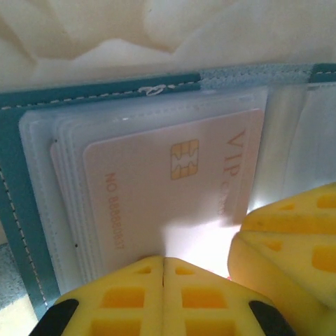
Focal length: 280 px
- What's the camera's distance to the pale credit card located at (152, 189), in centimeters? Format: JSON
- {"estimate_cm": 8.0}
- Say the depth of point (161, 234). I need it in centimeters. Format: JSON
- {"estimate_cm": 8.9}
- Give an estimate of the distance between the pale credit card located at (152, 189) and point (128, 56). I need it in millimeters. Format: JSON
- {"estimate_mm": 36}
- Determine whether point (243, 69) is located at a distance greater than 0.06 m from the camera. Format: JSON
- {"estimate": true}
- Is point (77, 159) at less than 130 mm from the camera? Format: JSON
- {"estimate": true}
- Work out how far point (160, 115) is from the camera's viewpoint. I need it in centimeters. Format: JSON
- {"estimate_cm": 7.2}
